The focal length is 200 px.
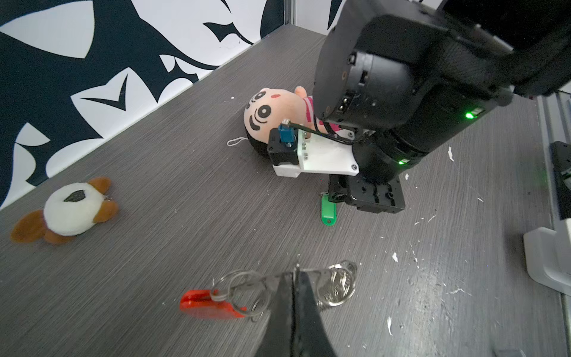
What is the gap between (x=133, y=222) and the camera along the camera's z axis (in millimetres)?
292

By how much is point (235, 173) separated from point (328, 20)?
0.619 metres

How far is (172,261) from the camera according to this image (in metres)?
0.264

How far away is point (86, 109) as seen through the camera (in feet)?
1.190

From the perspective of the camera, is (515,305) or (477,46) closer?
(477,46)

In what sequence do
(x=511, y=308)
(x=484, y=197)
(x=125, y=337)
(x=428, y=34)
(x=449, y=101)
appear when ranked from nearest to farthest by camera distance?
1. (x=428, y=34)
2. (x=449, y=101)
3. (x=125, y=337)
4. (x=511, y=308)
5. (x=484, y=197)

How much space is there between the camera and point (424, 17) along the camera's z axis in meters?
0.106

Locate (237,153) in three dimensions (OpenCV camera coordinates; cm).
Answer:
(-10.2, -3.0, 36.8)

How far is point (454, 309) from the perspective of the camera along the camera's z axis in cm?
24.4

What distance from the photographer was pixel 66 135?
1.163 feet

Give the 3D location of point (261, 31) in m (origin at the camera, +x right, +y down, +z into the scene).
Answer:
(-0.101, -0.423, 0.649)

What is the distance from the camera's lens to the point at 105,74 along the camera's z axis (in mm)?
365

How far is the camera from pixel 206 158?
14.19 inches

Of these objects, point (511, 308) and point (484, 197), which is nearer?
point (511, 308)

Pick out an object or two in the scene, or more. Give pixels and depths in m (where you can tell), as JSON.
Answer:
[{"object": "plush doll", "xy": [268, 106], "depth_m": 0.306}, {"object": "keyring", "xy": [338, 286]}]

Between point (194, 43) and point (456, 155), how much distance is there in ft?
2.018

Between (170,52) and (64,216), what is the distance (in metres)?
0.355

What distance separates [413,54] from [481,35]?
49 millimetres
